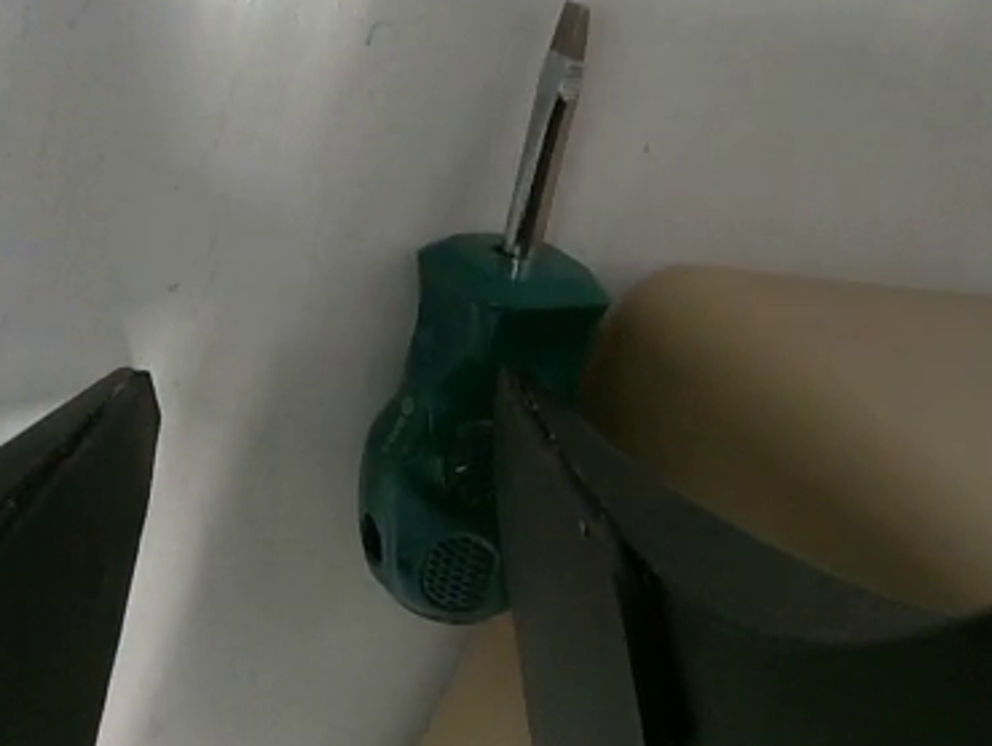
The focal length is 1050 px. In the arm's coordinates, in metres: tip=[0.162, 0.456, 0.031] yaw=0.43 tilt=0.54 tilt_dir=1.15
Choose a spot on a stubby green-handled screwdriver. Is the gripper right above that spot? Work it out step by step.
Stubby green-handled screwdriver: at (451, 409)
Going straight down, the gripper lands at: (286, 341)
Gap right in the picture ≈ 0.018 m
Gap up in the picture ≈ -0.004 m
Picture right, in the arm's axes = (cos(yaw), sin(yaw)) = (cos(0.43), sin(0.43)) = (0.909, 0.417)
Picture up, in the arm's axes = (-sin(yaw), cos(yaw)) = (-0.417, 0.909)
Move = gap right * picture right + gap up * picture up = 0.018 * (0.909, 0.417) + (-0.004) * (-0.417, 0.909) = (0.018, 0.004) m
Target = tip + move = (0.162, 0.456) + (0.018, 0.004) = (0.180, 0.460) m
Distance to move = sqrt(0.018^2 + 0.004^2) = 0.018 m
Lined up (within 0.02 m)? 0.018 < 0.02, so yes
